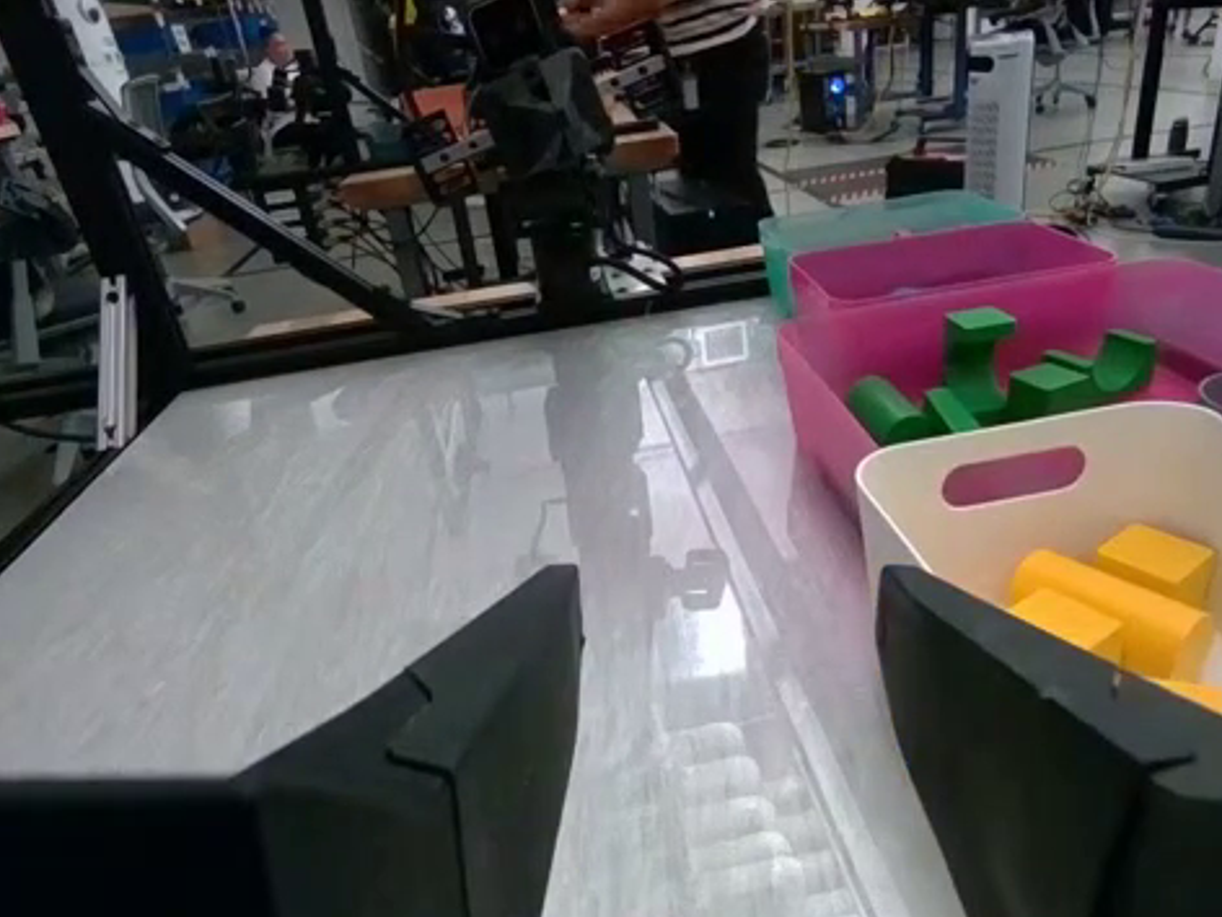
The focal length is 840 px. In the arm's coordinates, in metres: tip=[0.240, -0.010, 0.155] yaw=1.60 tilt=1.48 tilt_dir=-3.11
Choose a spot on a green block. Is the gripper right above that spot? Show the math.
Green block: pixel (1052, 389)
Going straight down, the gripper lands: below the image
Error right in the image ≈ 0.199 m
Error up in the image ≈ 0.331 m
Image right, in the arm's axes = (cos(yaw), sin(yaw)) = (cos(1.60), sin(1.60)) = (-0.029, 1.000)
Image up, in the arm's axes = (-sin(yaw), cos(yaw)) = (-1.000, -0.029)
Move = error right × image right + error up × image up = 0.199 × (-0.029, 1.000) + 0.331 × (-1.000, -0.029) = (-0.337, 0.189) m
New position = tip + move = (0.240, -0.010) + (-0.337, 0.189) = (-0.097, 0.179) m
Distance to move = √((-0.337)² + 0.189²) = 0.386 m
Lined up (within 0.02 m)? 0.386 ≥ 0.02, so no
